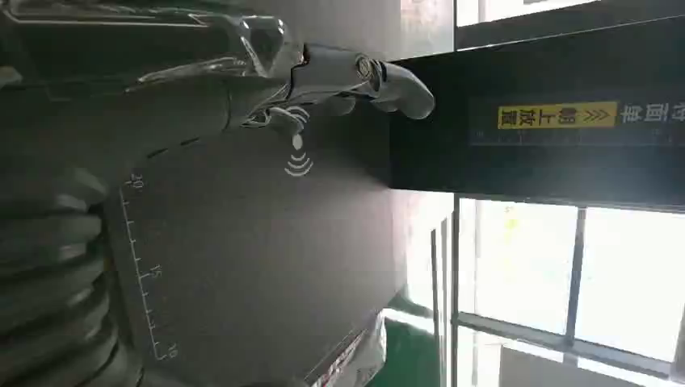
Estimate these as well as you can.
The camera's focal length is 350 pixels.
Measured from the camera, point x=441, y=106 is 43.1cm away.
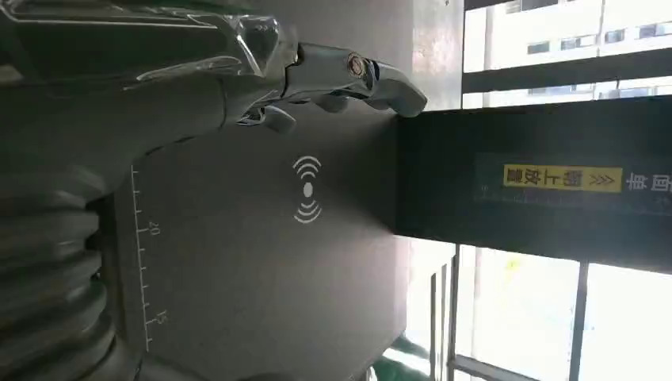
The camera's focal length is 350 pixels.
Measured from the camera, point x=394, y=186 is 49.5cm away.
